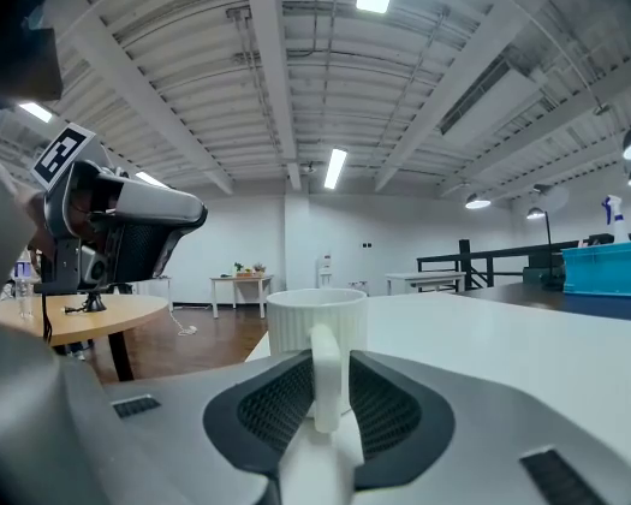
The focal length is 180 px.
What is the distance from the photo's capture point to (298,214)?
3880 millimetres

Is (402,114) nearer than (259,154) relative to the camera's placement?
Yes

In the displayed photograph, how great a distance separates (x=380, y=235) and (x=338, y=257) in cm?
111.8

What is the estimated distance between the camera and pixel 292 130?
7.043ft

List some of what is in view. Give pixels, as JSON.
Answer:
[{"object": "handle", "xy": [327, 373]}]

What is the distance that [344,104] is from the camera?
1.955 m

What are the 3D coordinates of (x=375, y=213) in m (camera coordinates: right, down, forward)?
(1.373, -0.914, 4.000)

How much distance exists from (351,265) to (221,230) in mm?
3047

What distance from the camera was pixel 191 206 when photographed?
0.141 meters

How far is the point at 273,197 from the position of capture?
13.265 feet

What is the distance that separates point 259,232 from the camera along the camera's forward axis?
4.013 metres

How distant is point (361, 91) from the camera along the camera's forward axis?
174.2 centimetres

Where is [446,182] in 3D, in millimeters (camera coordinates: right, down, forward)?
(3187, -1788, 3677)

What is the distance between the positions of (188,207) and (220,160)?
12.552ft

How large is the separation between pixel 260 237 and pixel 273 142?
79.28 inches

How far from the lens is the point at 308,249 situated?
12.700 feet

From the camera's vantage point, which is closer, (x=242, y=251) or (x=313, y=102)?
(x=313, y=102)

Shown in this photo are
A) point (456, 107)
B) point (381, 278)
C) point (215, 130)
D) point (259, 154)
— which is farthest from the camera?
point (381, 278)
